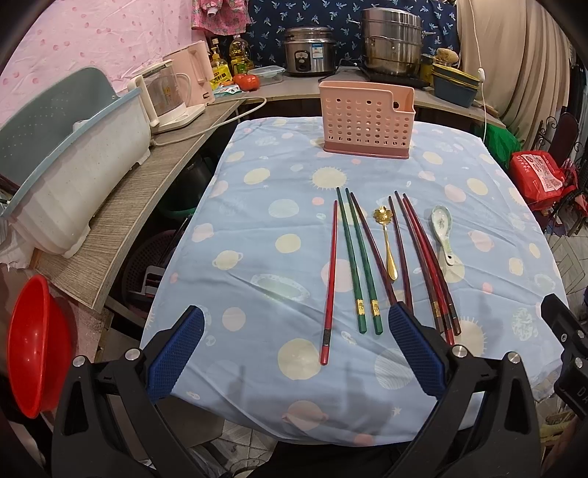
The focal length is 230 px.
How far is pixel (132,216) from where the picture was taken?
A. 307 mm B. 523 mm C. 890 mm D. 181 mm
A.
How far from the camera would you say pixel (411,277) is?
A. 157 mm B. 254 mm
B.
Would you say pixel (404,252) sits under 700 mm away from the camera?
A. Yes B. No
A.
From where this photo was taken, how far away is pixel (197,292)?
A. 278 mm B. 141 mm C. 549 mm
A.
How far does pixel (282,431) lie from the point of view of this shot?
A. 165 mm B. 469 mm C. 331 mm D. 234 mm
A.
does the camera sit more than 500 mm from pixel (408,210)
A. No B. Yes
A.
